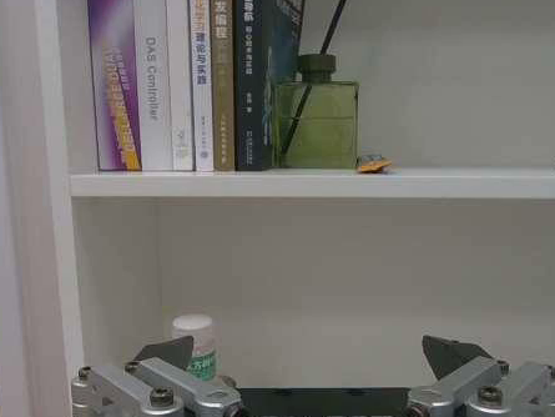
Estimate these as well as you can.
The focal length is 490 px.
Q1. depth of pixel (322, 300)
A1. 67.1 cm

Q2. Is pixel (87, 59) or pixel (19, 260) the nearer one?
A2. pixel (87, 59)

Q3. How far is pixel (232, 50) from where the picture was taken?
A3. 45.3 cm

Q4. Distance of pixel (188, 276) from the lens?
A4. 67.8 cm

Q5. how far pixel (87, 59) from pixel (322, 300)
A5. 41.2 cm

